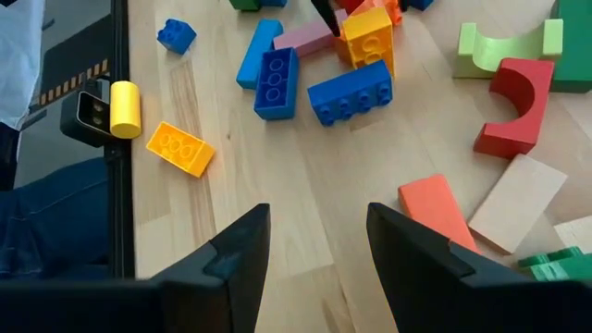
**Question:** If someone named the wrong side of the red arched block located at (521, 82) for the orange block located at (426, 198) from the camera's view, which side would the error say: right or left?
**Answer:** right

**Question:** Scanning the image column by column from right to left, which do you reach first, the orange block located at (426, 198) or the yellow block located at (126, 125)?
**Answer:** the orange block

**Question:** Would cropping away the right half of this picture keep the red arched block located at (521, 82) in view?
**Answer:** no

